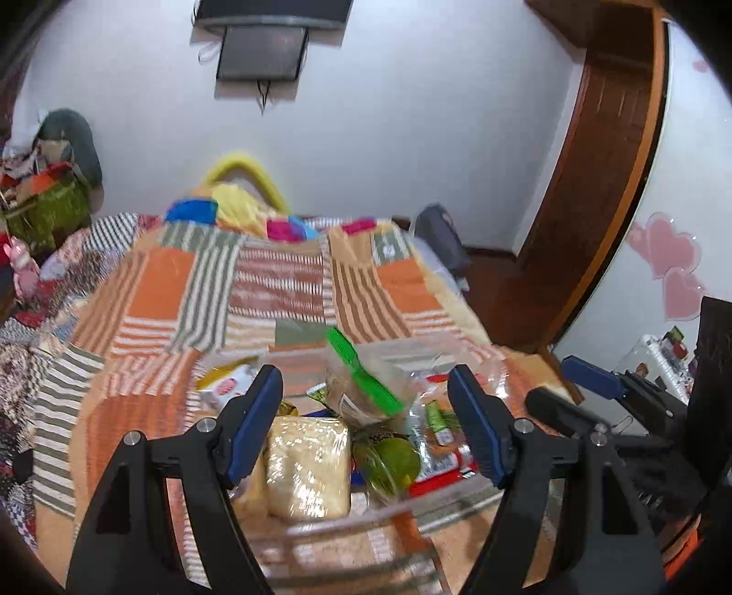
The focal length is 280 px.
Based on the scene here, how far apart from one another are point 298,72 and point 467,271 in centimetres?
158.8

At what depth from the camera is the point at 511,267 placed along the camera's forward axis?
2079mm

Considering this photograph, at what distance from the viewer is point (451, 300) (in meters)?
0.594

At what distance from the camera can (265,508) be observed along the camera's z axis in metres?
0.131

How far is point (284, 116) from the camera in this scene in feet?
3.714

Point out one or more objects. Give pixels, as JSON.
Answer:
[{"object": "green-edged bag", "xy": [362, 389]}]

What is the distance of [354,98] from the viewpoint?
1162mm

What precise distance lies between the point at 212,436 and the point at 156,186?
161.2 cm

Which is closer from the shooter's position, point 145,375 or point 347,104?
point 145,375

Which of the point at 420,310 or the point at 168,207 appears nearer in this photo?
the point at 420,310

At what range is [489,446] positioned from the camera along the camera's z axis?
2.80 inches

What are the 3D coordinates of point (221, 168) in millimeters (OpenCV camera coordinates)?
(-737, -643, 1177)

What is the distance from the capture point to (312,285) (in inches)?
21.25

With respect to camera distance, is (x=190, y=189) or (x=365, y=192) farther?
(x=365, y=192)

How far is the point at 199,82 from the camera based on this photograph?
2.825 ft

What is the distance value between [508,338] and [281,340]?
134.7cm

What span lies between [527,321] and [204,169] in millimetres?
2067

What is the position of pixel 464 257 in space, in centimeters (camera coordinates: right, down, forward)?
(57.4, -23.0, 158.5)
